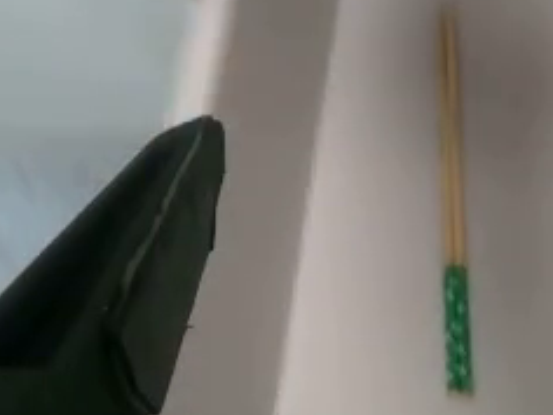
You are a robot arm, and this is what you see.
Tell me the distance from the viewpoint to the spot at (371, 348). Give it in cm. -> From where the picture was taken, the spot at (371, 348) is about 43.0 centimetres away.
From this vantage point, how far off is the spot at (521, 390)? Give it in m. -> The distance from the camera to the spot at (521, 390) is 0.393 metres.
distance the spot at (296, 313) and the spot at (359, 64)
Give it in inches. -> The segment joining the spot at (296, 313) and the spot at (359, 64) has a length of 5.9 inches.
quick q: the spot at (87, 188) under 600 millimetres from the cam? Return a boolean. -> false
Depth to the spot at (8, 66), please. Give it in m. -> The range from the camera to the spot at (8, 66) is 0.554 metres.
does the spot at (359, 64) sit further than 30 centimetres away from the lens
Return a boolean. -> true
